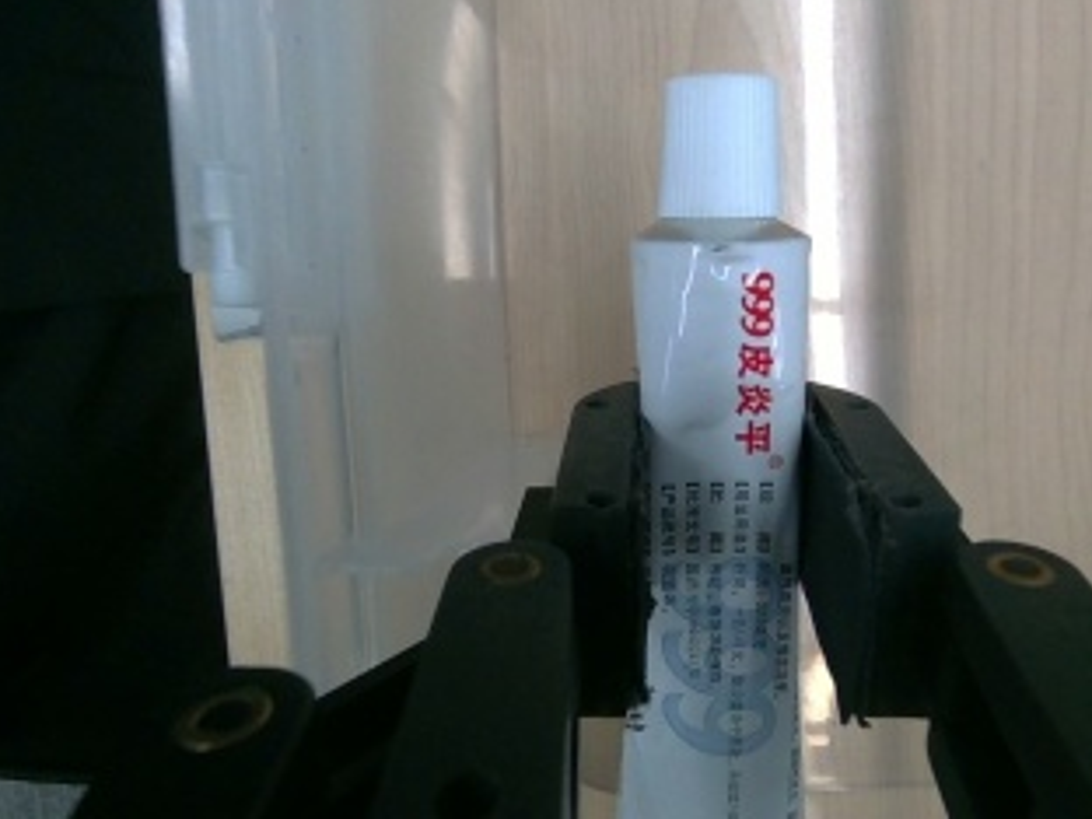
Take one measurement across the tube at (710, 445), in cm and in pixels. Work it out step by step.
True span ~ 1.8 cm
Edges: (651, 445), (794, 447)
Span in the image = sqrt((794 - 651)**2 + (447 - 445)**2) = 143 px
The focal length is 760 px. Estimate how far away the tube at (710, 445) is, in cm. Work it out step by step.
Distance from the camera = focal length * true span / span in the image = 760 * 1.8 / 143 = 9.6 cm
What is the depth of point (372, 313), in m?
0.181
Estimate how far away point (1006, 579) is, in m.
0.070
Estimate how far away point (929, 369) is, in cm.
18.4
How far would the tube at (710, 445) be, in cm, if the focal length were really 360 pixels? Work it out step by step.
Distance from the camera = focal length * true span / span in the image = 360 * 1.8 / 143 = 4.5 cm
